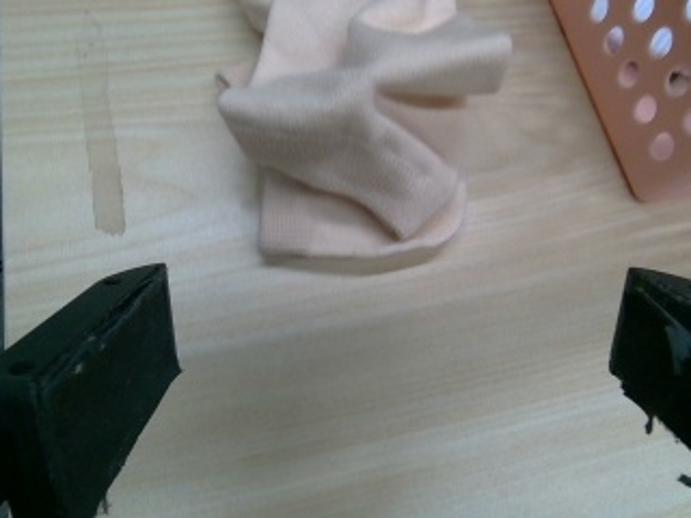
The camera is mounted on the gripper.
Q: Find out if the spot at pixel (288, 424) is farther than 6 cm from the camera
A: yes
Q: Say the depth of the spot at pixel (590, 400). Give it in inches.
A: roughly 6.1 in
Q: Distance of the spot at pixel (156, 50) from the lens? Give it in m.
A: roughly 0.175 m
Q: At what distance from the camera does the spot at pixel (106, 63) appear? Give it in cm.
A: roughly 17.1 cm
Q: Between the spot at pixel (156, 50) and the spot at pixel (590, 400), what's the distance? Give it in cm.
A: roughly 19.9 cm
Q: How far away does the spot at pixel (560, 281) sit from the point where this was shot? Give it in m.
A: roughly 0.168 m
